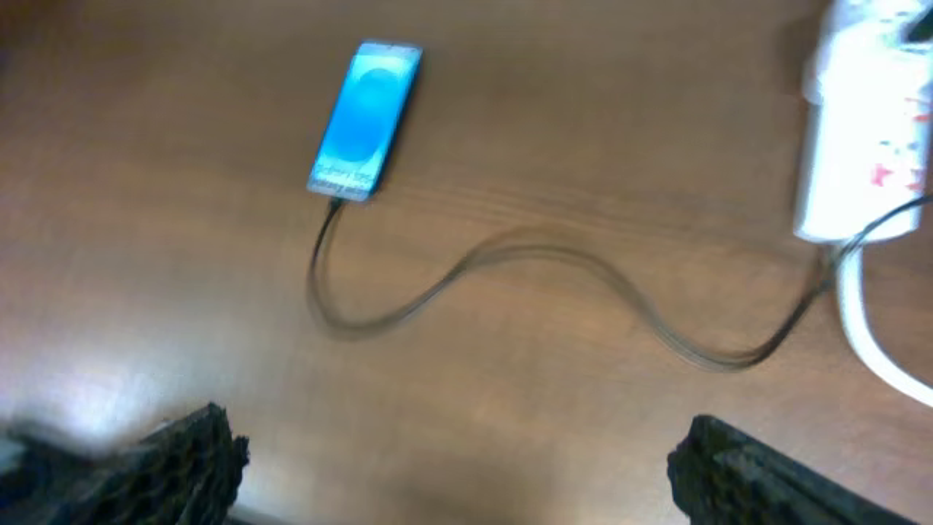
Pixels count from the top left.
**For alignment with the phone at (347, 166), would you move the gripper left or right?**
left

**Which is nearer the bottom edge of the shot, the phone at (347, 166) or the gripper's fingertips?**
the gripper's fingertips

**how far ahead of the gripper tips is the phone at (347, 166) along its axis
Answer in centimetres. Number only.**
40.6

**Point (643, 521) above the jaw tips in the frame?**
no

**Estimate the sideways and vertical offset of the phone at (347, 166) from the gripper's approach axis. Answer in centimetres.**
left by 12.0 / down by 4.2

